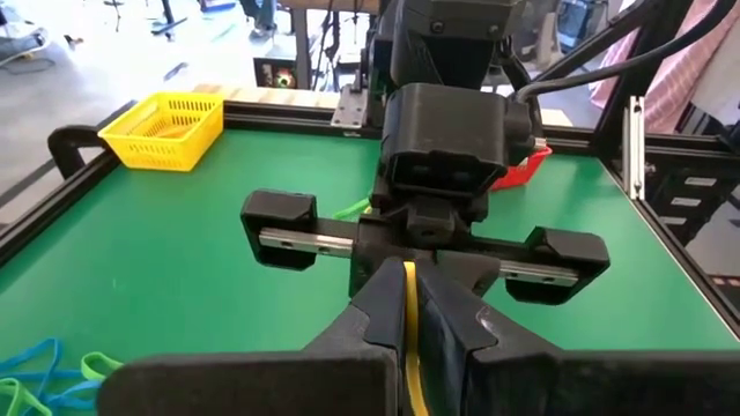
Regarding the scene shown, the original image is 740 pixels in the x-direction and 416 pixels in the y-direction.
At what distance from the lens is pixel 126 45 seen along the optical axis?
11.148 feet

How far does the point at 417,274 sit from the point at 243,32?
4.280 m

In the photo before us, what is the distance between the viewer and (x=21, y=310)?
33.1 cm

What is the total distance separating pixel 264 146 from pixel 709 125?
2810mm

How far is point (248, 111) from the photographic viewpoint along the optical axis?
635 millimetres

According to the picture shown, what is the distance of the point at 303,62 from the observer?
186.7 centimetres

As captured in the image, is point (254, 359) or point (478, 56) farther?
point (478, 56)

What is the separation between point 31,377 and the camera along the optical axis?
0.280 m

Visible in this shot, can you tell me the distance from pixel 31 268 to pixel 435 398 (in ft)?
1.499

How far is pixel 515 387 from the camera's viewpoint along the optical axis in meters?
0.043

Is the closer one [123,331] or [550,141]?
[123,331]

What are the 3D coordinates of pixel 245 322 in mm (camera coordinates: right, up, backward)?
(-114, -99, -333)

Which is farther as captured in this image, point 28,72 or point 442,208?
point 28,72

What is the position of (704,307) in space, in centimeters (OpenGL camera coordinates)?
(33.4, -9.7, -37.4)

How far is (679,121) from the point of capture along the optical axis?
2.398 metres

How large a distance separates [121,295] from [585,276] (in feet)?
1.257

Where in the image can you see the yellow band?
(411,303)

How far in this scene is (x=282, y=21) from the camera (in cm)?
338.0
